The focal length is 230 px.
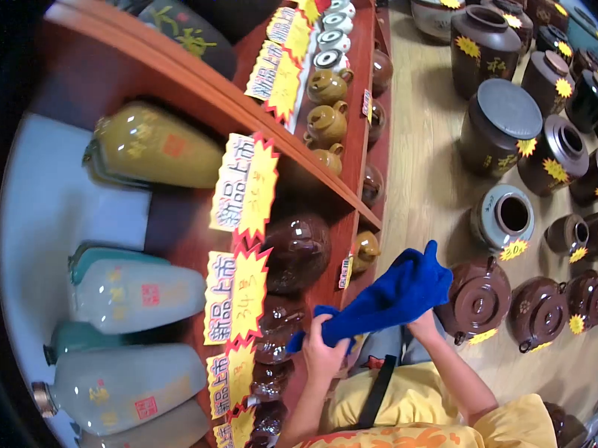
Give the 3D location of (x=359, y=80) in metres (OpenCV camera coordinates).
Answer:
(0.222, -0.569, 0.758)

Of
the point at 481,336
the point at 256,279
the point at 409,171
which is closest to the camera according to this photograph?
the point at 256,279

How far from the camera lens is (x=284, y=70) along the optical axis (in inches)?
12.27

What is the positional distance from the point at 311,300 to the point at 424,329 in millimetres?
459

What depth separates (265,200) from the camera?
332 millimetres

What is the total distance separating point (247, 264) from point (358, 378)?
40.1 centimetres

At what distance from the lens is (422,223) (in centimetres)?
105.6

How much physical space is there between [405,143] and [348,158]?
23.56 inches

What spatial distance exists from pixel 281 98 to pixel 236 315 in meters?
0.324

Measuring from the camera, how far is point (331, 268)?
2.433ft

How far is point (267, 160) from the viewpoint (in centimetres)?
32.0

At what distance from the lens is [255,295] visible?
0.325 meters

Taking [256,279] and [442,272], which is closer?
[256,279]

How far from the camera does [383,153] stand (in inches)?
48.58

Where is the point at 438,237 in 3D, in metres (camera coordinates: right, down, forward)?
(0.696, 0.060, 1.000)

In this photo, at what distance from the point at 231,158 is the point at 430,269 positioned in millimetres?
365

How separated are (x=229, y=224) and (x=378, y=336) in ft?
2.269

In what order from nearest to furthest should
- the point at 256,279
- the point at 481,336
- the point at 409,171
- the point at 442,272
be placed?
the point at 256,279 → the point at 442,272 → the point at 481,336 → the point at 409,171

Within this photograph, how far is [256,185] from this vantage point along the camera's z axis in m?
0.305

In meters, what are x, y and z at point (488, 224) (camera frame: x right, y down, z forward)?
(0.722, -0.007, 0.665)

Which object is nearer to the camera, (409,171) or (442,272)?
(442,272)

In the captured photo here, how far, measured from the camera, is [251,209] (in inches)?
11.97
